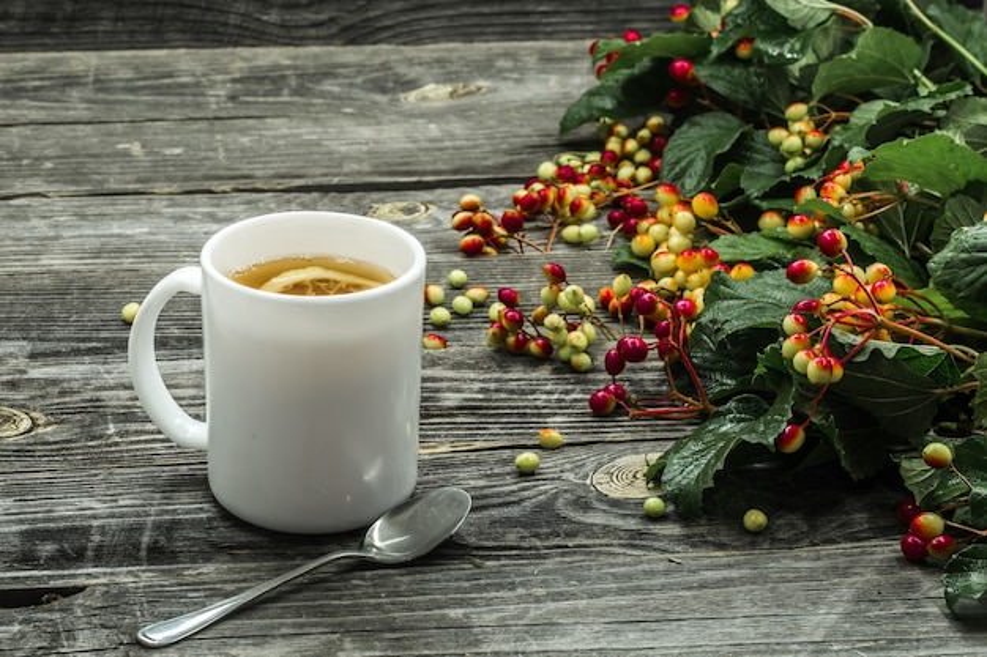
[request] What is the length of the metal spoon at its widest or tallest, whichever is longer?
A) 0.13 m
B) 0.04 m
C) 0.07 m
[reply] A) 0.13 m
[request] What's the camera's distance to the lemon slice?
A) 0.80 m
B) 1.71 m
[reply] A) 0.80 m
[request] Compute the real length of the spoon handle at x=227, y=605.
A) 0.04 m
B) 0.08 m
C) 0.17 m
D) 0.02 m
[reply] B) 0.08 m
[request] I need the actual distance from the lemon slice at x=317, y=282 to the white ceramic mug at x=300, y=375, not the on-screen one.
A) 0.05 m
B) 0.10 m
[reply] A) 0.05 m
